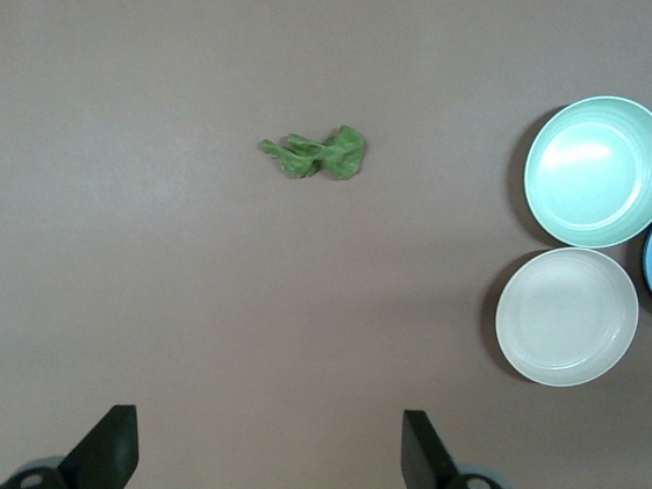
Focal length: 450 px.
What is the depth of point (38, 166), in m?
0.610
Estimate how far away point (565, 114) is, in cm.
58.4
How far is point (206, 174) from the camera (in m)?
0.613
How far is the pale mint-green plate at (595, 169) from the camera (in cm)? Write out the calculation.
Actual span ≈ 19.6 cm
Edge pixels: (595, 98), (595, 246)
Apparent span = 246 - 98 = 148 px
Distance = focal length * actual span / apparent span = 450 * 19.6 / 148 = 59.6 cm
